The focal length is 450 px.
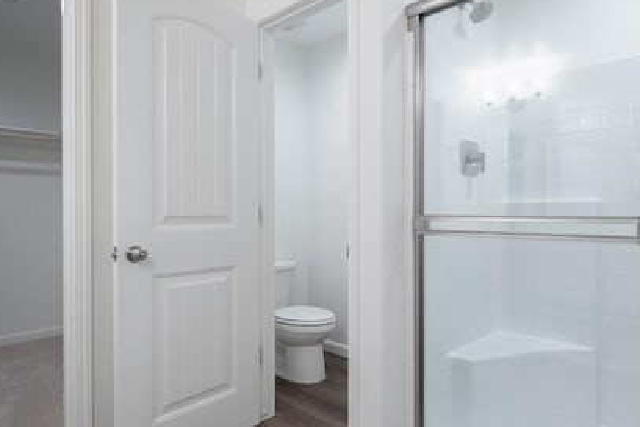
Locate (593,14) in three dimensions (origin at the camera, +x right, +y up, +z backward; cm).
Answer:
(87, 62, -136)

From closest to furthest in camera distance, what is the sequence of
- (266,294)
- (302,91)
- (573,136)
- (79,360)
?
(573,136) < (79,360) < (266,294) < (302,91)

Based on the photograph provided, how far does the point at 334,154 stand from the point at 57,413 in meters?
2.29

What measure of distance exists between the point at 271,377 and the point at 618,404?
160 centimetres

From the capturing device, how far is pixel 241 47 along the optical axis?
2.18m

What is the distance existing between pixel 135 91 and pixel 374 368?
136 centimetres

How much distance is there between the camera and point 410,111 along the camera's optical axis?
1.72 m

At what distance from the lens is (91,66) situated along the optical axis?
1.87 m

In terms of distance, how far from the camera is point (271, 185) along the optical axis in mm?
2321

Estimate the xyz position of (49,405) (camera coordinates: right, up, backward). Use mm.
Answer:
(-1458, -1064, -2581)

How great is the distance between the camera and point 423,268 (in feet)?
5.54

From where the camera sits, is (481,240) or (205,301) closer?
(481,240)

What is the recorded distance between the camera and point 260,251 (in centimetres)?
225

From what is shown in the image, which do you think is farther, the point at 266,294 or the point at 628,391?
the point at 266,294

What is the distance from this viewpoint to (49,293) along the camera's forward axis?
4097 millimetres

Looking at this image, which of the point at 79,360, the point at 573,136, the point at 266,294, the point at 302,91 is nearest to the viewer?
the point at 573,136

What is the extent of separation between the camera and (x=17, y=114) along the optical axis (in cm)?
403

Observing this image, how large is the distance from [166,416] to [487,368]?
4.32 ft

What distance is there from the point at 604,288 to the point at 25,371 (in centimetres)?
354

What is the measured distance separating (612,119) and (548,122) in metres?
0.27

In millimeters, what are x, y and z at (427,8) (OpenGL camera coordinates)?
(406, 746, -1668)

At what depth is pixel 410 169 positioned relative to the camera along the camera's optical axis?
172cm

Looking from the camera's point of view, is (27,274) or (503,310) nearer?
(503,310)
